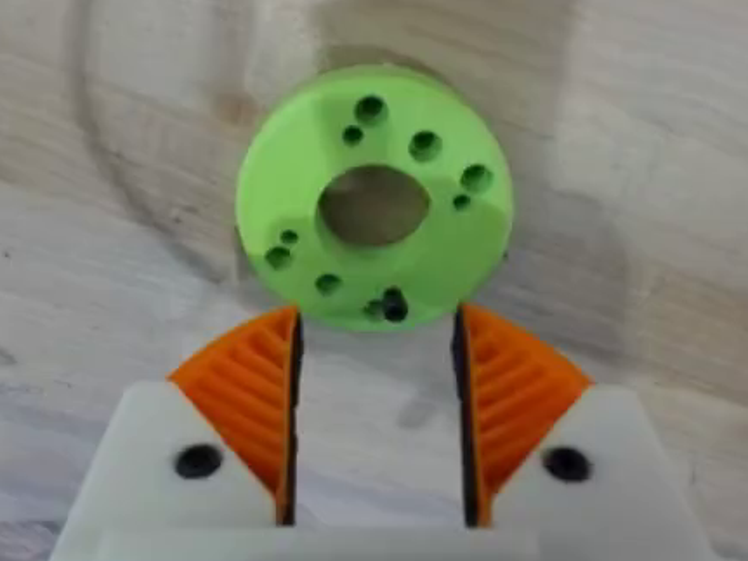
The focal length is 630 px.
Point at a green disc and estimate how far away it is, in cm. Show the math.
Position in the image: (372, 120)
Edge pixels: (278, 106), (467, 295)
Span in pixels = √((467 - 278)² + (295 - 106)²) = 267 px
Actual span ≈ 8.7 cm
Depth = focal length · actual span / span in pixels = 630 · 8.7 / 267 = 20.5 cm
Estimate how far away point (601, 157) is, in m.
0.21
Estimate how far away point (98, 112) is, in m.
0.21
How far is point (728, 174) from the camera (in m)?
0.21
